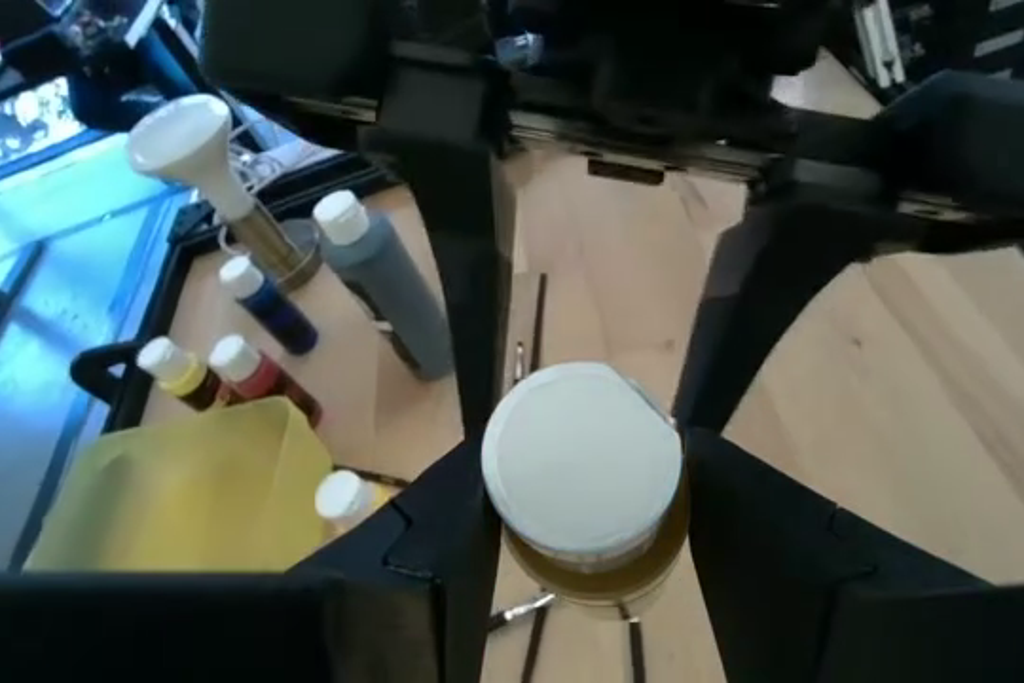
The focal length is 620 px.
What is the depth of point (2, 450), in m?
1.963
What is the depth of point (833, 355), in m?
0.401
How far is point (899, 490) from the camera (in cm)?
34.0
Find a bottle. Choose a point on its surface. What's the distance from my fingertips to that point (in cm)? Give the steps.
Where the fingertips would meet: at (589, 455), depth ~ 11.0 cm
Bottle: at (365, 253), depth ~ 38.6 cm
Forward = object depth - fingertip depth = 38.6 - 11.0 = 27.6 cm
Right of the fingertips ~ -11.6 cm
Down from the fingertips ~ -7.8 cm
Total distance = sqrt(forward**2 + right**2 + down**2) = sqrt(27.6**2 + (-11.6)**2 + (-7.8)**2) = 30.9 cm
